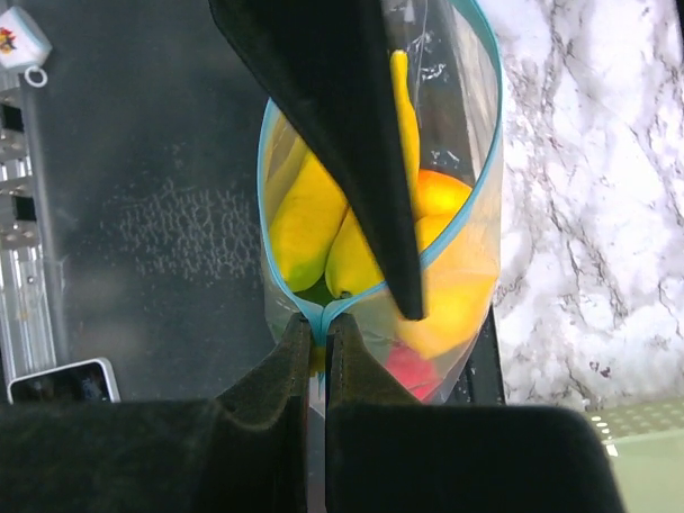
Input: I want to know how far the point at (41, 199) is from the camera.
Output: 57.1 cm.
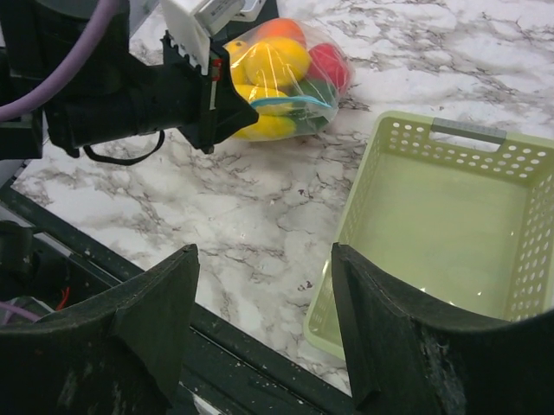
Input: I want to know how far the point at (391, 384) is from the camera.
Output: 7.3 cm.
